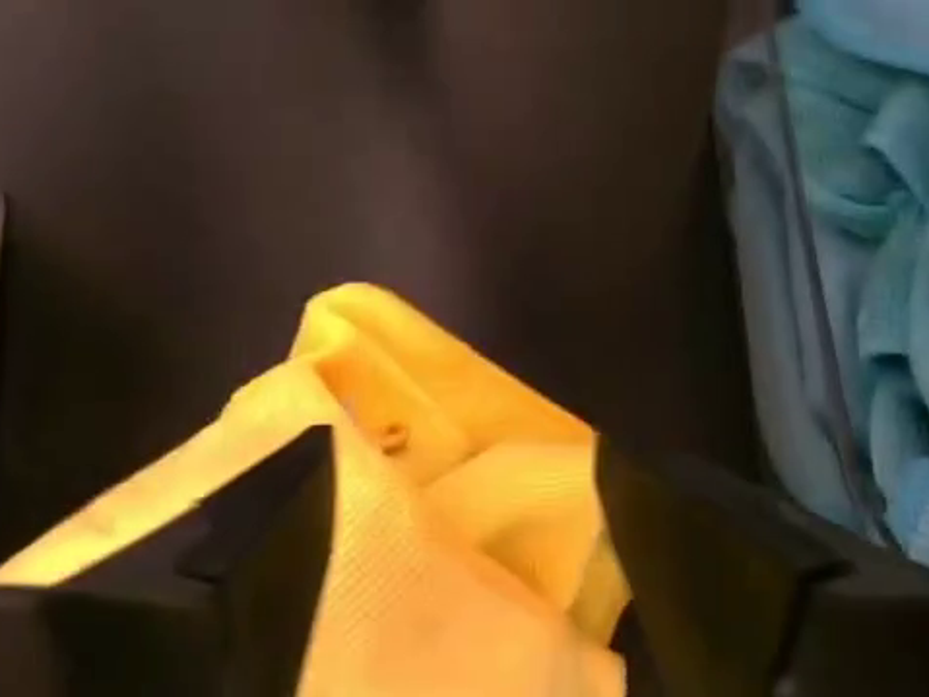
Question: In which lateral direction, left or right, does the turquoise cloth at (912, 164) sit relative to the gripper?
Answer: I'd say right.

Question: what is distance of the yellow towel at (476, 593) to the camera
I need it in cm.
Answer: Depth: 15.3 cm.

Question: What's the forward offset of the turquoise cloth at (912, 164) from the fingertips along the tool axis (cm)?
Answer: 6.7 cm more.

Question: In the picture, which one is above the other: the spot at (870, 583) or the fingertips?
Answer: In the picture, the fingertips are above the spot at (870, 583).

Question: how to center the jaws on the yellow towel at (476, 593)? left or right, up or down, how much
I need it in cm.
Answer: The move is 0.6 cm to the right and 5.1 cm down.

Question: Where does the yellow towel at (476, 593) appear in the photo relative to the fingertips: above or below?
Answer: The yellow towel at (476, 593) appears below the fingertips in the photo.

